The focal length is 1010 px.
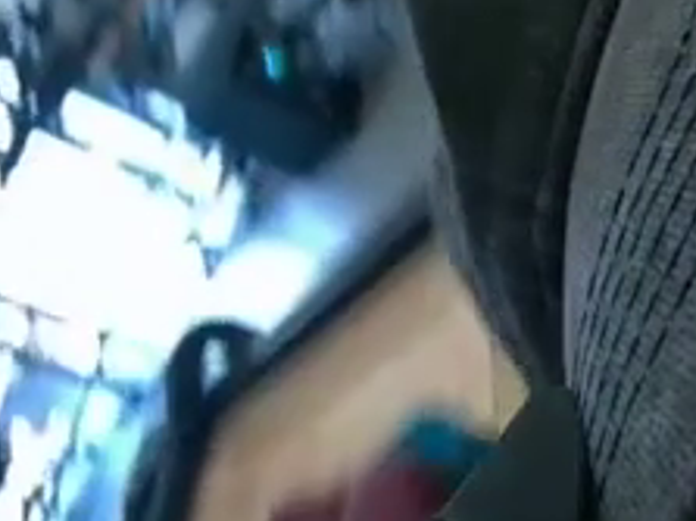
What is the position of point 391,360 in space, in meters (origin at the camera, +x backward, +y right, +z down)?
(-0.505, 0.024, 0.049)

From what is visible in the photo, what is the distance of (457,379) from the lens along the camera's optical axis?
42.8 centimetres

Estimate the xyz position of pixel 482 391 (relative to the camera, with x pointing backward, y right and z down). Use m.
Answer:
(-0.403, 0.055, 0.052)

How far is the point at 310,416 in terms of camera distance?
57.7 cm

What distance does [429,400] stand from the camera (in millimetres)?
446

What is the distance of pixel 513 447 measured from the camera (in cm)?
8.7

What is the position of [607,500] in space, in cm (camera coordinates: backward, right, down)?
(-8.2, 2.2, 2.0)

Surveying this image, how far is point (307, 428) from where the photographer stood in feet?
1.881

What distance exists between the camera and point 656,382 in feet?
0.278

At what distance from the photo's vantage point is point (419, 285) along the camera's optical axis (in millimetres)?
507

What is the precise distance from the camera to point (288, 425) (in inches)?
23.74

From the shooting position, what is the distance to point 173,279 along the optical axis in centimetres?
349.3
